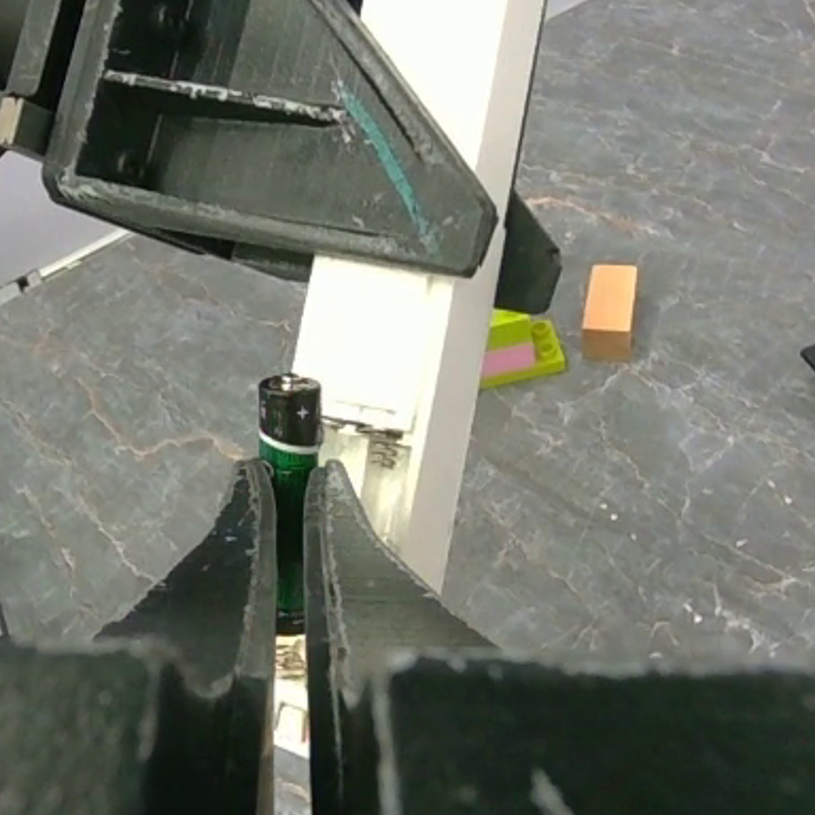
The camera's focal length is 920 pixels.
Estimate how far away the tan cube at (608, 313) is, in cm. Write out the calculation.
True size ≈ 5.3 cm
Edge pixels: (605, 360), (612, 267)
Size in the image = √((612 - 605)² + (360 - 267)²) = 93 px
Depth = focal length × true size / size in the image = 920 × 5.3 / 93 = 52.4 cm
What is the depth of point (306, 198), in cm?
16.3
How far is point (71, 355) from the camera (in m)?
0.61
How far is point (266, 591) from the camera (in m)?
0.09
